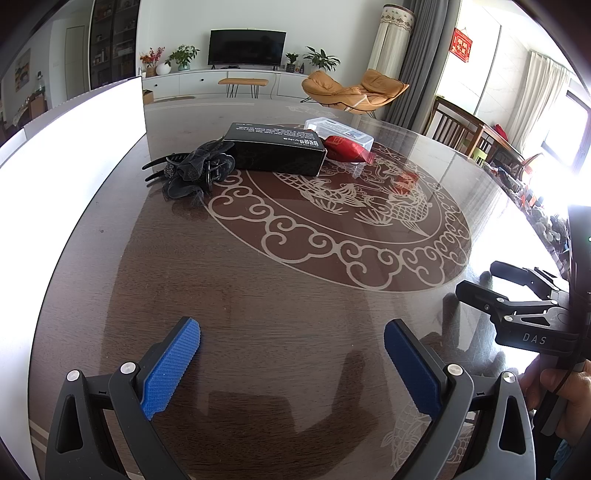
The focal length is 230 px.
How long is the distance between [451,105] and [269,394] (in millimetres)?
2625

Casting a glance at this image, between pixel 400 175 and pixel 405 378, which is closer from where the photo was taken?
pixel 405 378

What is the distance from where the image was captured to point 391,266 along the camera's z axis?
0.170m

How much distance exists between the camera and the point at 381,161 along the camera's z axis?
30.3 cm

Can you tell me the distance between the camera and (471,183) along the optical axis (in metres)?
0.378

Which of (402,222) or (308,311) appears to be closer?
(308,311)

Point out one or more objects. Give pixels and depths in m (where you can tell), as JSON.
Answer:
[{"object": "black cardboard box", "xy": [276, 150], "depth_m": 0.206}, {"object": "black lace hair clip", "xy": [192, 171]}, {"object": "round glass-topped table", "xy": [295, 332]}, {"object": "bright white panel", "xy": [74, 147]}, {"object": "clear plastic container", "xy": [338, 129]}, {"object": "red pouch", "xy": [348, 150], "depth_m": 0.238}]

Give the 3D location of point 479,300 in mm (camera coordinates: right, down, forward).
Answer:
(151, 35, 132)

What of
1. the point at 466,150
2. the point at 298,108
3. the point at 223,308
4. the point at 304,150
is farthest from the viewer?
the point at 466,150

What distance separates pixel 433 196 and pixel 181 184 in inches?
12.45

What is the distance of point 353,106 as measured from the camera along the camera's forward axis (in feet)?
4.778

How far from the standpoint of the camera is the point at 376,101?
5.103 feet

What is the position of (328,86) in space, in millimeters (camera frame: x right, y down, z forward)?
(356, -1575, 1664)

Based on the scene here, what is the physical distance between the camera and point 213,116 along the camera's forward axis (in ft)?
1.100

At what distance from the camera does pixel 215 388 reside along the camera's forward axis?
98 mm

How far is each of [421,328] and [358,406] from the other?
73mm

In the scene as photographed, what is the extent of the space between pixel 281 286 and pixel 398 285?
9.0 centimetres

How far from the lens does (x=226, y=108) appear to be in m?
0.370
